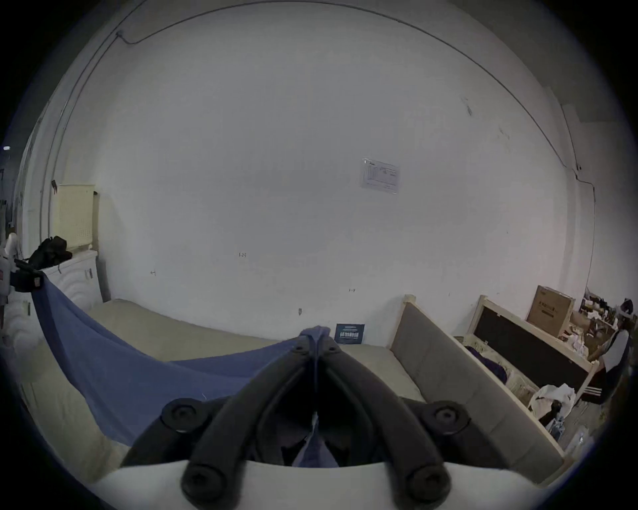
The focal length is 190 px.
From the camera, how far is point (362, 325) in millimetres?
1075

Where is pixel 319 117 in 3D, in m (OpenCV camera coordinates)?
(0.002, -0.732, 0.827)

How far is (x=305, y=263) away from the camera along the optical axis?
38.27 inches

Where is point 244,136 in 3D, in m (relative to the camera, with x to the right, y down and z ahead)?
(-0.387, -0.617, 0.810)

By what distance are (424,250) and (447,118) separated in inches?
37.45

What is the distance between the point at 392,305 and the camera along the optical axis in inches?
42.13

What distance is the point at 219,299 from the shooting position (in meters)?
0.96

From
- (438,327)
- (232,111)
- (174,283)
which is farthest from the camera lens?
(174,283)

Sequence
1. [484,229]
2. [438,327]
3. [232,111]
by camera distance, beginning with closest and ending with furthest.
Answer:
[438,327] < [232,111] < [484,229]

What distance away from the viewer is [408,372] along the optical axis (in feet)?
2.47

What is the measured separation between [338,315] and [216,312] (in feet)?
2.34

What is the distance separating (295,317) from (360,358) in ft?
1.40

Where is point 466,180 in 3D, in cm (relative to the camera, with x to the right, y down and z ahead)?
(100.2, -51.0, 96.8)

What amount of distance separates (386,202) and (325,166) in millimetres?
375

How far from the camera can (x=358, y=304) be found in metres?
1.05

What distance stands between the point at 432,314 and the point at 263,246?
3.894 ft

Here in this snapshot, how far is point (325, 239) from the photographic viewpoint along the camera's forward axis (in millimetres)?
958

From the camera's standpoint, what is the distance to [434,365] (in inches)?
24.10

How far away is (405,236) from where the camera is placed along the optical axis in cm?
99.7

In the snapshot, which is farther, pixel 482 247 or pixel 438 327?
pixel 482 247

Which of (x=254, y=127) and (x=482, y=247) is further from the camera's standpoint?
(x=482, y=247)

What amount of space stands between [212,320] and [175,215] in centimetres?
65.0

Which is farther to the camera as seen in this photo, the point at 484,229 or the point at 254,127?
the point at 484,229
